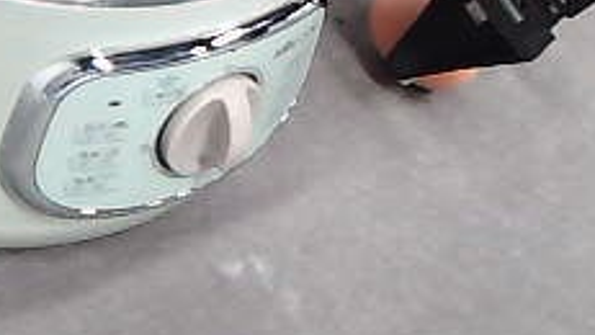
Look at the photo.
Can I get the width of the knob at column 209, row 135, in centimeters? Digits only.
3.4
